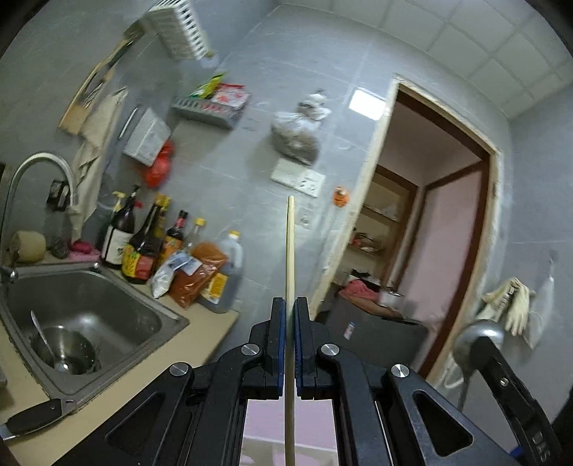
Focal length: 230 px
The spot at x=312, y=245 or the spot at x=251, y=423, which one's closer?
the spot at x=251, y=423
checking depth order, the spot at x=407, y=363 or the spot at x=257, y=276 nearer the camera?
the spot at x=257, y=276
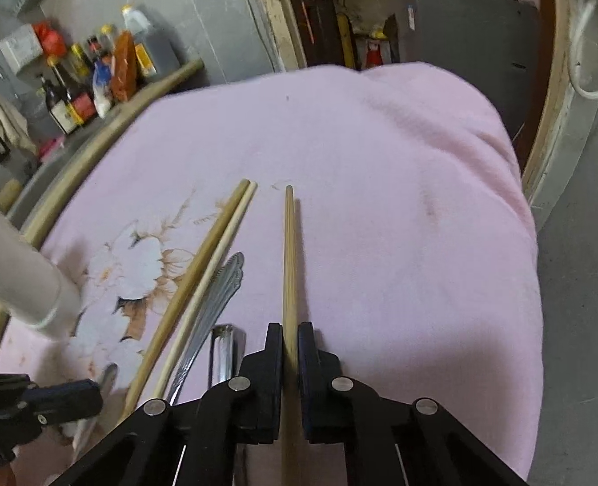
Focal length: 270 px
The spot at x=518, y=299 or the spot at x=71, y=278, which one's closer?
the spot at x=518, y=299
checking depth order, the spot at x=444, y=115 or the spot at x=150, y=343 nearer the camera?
the spot at x=150, y=343
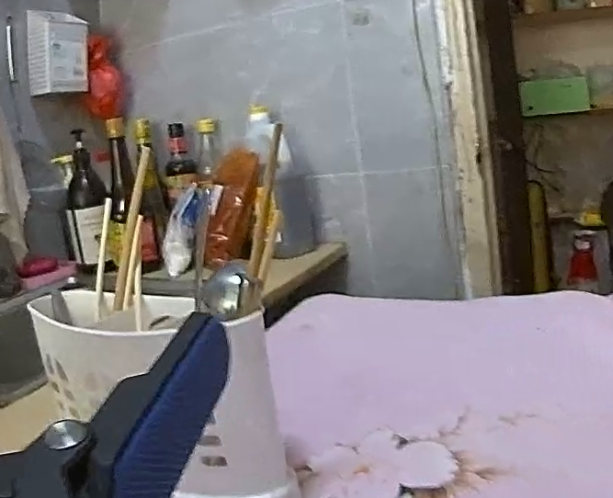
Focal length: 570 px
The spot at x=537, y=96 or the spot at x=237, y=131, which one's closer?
the spot at x=237, y=131
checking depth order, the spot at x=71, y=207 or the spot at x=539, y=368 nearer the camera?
the spot at x=539, y=368
